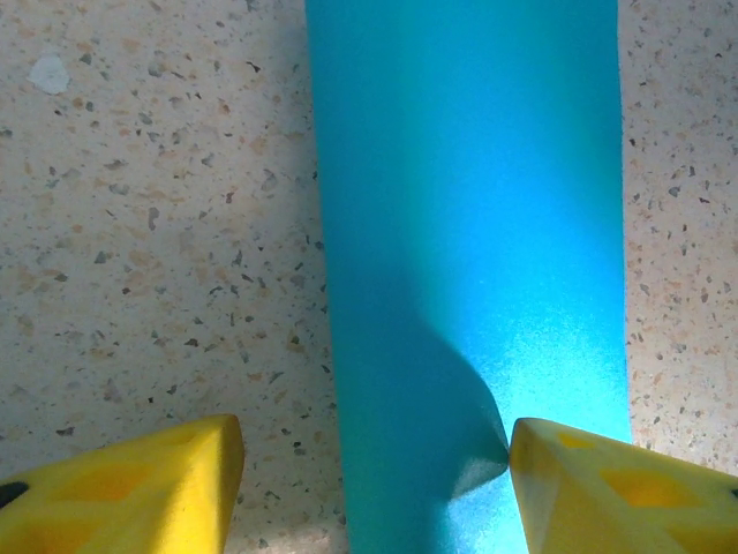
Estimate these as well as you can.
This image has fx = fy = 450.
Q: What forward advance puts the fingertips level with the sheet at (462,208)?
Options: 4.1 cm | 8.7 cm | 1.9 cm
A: 1.9 cm
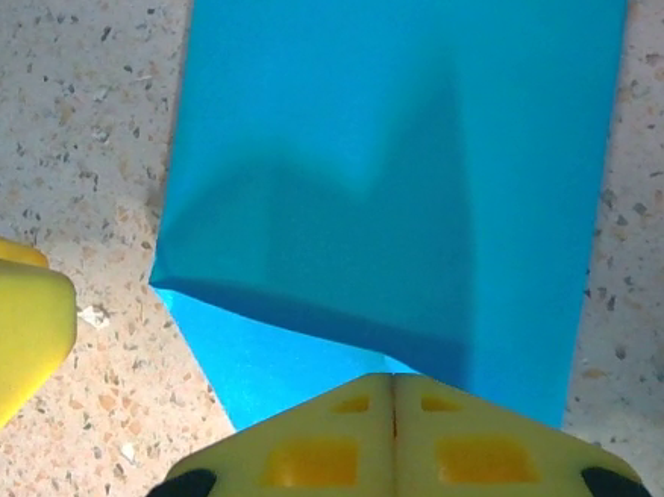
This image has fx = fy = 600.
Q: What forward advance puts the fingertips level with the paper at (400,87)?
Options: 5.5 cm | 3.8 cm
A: 5.5 cm
